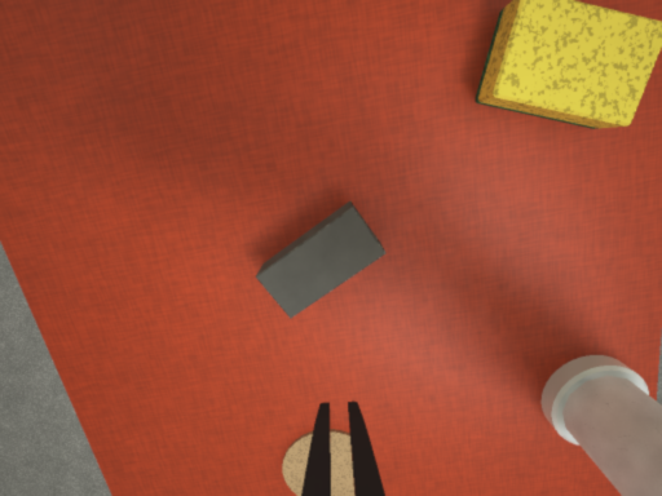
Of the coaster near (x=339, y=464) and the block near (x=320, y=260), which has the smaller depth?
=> the block
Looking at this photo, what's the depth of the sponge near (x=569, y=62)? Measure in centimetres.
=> 23.9 cm
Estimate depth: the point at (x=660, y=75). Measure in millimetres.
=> 273 mm
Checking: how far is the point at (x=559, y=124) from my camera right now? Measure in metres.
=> 0.283 m
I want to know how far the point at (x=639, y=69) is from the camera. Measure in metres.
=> 0.240 m
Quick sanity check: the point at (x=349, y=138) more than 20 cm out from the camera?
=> yep
